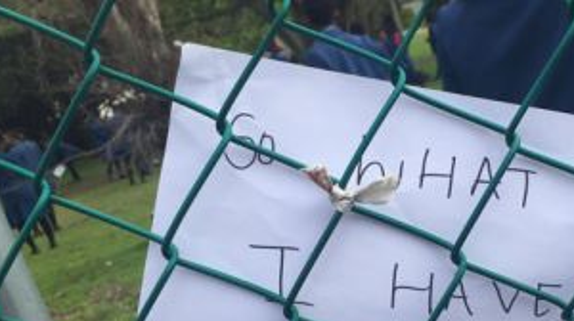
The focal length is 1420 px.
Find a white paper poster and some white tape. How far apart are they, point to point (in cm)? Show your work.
White paper poster: at (477, 316), depth ≈ 64.8 cm
White tape: at (356, 193), depth ≈ 62.3 cm
Difference across the image ≈ 7.7 cm
Depth difference = 64.8 − 62.3 = 2.5 cm
Total distance = √(difference across the image² + depth difference²) = √(7.7² + 2.5²) = 8.1 cm
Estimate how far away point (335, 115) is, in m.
0.628
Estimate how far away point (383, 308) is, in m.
0.640
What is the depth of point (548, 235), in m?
0.643
